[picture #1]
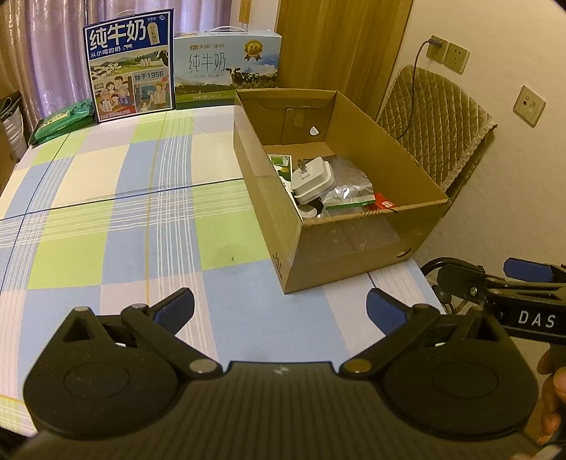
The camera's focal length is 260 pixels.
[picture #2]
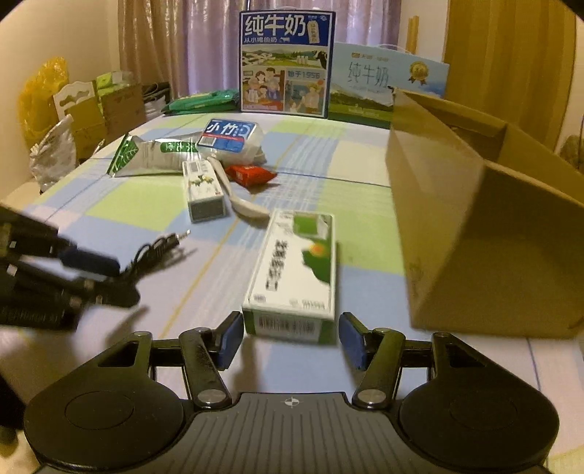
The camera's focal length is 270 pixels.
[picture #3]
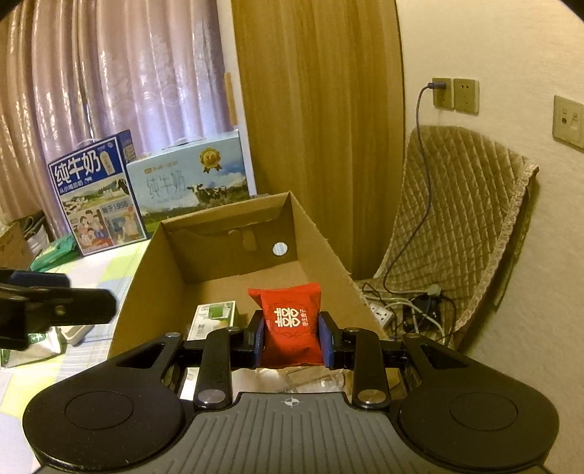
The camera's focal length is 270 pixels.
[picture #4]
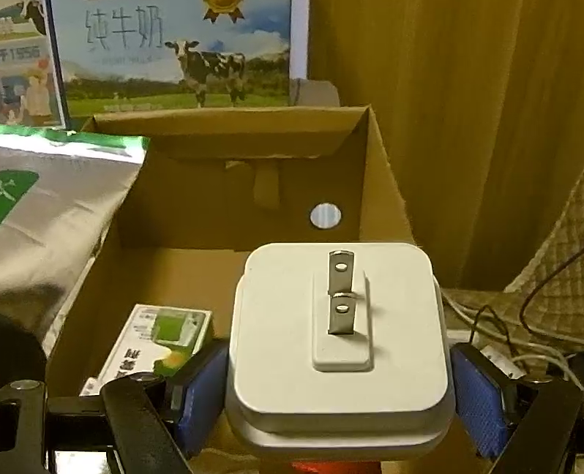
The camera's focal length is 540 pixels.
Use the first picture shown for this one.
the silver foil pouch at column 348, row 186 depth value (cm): 36.6
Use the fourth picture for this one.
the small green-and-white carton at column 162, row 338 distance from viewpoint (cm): 33.9
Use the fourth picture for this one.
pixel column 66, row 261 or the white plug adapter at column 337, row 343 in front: white plug adapter at column 337, row 343
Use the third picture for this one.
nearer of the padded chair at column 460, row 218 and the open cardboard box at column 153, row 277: open cardboard box
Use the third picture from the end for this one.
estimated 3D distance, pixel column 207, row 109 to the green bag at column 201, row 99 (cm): 3.2
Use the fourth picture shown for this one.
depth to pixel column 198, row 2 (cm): 53.9
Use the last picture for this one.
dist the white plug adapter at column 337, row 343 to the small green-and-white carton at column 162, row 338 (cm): 23.6
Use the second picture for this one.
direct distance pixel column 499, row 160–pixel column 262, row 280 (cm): 45.7
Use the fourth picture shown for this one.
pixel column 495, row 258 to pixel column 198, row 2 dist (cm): 71.8
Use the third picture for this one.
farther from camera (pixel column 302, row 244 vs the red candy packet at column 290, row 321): pixel column 302, row 244
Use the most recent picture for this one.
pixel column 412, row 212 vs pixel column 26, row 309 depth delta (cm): 76.7
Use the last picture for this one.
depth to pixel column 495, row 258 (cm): 98.2
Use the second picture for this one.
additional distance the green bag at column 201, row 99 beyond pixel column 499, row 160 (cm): 25.8
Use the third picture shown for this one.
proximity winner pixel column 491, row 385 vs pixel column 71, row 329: pixel column 491, row 385
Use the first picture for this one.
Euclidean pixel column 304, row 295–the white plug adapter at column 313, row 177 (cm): 16.1
